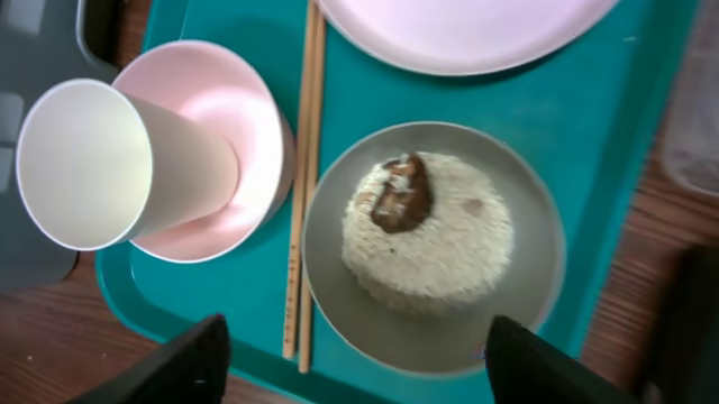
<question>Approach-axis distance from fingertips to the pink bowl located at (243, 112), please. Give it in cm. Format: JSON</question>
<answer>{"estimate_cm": 15.9}</answer>
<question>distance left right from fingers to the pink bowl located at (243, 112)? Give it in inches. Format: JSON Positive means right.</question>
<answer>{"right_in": -2.8}</answer>
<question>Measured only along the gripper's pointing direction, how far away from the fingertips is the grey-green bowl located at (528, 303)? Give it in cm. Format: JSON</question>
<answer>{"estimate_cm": 6.6}</answer>
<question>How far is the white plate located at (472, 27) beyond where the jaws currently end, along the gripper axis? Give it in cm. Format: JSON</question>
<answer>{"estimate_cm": 15.1}</answer>
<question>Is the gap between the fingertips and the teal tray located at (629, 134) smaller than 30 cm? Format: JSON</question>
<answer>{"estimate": true}</answer>
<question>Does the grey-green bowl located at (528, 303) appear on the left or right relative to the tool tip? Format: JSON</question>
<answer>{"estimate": "right"}</answer>
